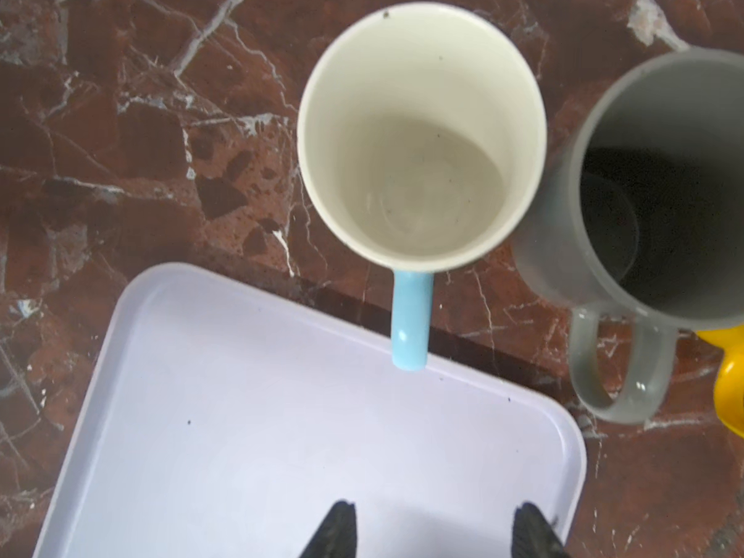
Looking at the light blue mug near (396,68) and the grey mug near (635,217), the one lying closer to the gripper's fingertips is the light blue mug.
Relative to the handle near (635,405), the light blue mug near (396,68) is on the left in the image.
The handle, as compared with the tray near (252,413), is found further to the right in the image.
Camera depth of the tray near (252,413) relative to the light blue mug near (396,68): farther.
